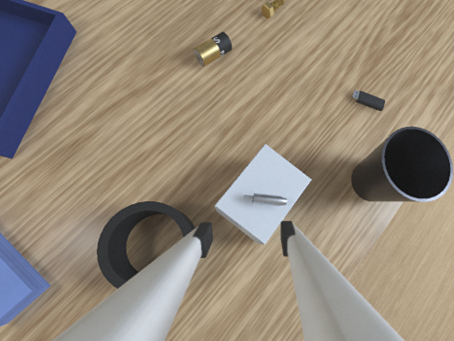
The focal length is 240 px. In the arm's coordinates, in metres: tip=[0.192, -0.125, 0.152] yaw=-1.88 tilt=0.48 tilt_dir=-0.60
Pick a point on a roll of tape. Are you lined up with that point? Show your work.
Roll of tape: at (119, 236)
Spot straight below the gripper: (235, 234)
Gap right in the picture ≈ -0.131 m
Gap up in the picture ≈ -0.001 m
Picture right, in the arm's axes = (cos(yaw), sin(yaw)) = (cos(-1.88), sin(-1.88)) = (-0.304, -0.953)
Picture up, in the arm's axes = (-sin(yaw), cos(yaw)) = (0.953, -0.304)
Move = gap right * picture right + gap up * picture up = -0.131 * (-0.304, -0.953) + (-0.001) * (0.953, -0.304) = (0.039, 0.125) m
Target = tip + move = (0.192, -0.125) + (0.039, 0.125) = (0.231, 0.000) m
Length of the move = sqrt(0.039^2 + 0.125^2) = 0.131 m
Lined up (within 0.02 m)? 0.131 >= 0.02, so no
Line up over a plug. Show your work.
Plug: at (266, 199)
Spot straight below the gripper: (235, 234)
Gap right in the picture ≈ 0.029 m
Gap up in the picture ≈ 0.034 m
Picture right, in the arm's axes = (cos(yaw), sin(yaw)) = (cos(-1.88), sin(-1.88)) = (-0.304, -0.953)
Picture up, in the arm's axes = (-sin(yaw), cos(yaw)) = (0.953, -0.304)
Move = gap right * picture right + gap up * picture up = 0.029 * (-0.304, -0.953) + 0.034 * (0.953, -0.304) = (0.024, -0.038) m
Target = tip + move = (0.192, -0.125) + (0.024, -0.038) = (0.216, -0.163) m
Length of the move = sqrt(0.024^2 + (-0.038)^2) = 0.045 m
Lined up before the move (within 0.02 m)? 0.045 >= 0.02, so no
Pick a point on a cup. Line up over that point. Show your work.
Cup: at (406, 167)
Spot straight below the gripper: (235, 234)
Gap right in the picture ≈ 0.229 m
Gap up in the picture ≈ 0.086 m
Picture right, in the arm's axes = (cos(yaw), sin(yaw)) = (cos(-1.88), sin(-1.88)) = (-0.304, -0.953)
Picture up, in the arm's axes = (-sin(yaw), cos(yaw)) = (0.953, -0.304)
Move = gap right * picture right + gap up * picture up = 0.229 * (-0.304, -0.953) + 0.086 * (0.953, -0.304) = (0.012, -0.244) m
Target = tip + move = (0.192, -0.125) + (0.012, -0.244) = (0.204, -0.369) m
Length of the move = sqrt(0.012^2 + (-0.244)^2) = 0.244 m
Lined up before the move (within 0.02 m)? 0.244 >= 0.02, so no
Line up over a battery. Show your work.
Battery: at (212, 48)
Spot straight below the gripper: (235, 234)
Gap right in the picture ≈ -0.035 m
Gap up in the picture ≈ 0.253 m
Picture right, in the arm's axes = (cos(yaw), sin(yaw)) = (cos(-1.88), sin(-1.88)) = (-0.304, -0.953)
Picture up, in the arm's axes = (-sin(yaw), cos(yaw)) = (0.953, -0.304)
Move = gap right * picture right + gap up * picture up = -0.035 * (-0.304, -0.953) + 0.253 * (0.953, -0.304) = (0.252, -0.044) m
Target = tip + move = (0.192, -0.125) + (0.252, -0.044) = (0.444, -0.169) m
Length of the move = sqrt(0.252^2 + (-0.044)^2) = 0.256 m
Lined up before the move (within 0.02 m)? 0.256 >= 0.02, so no
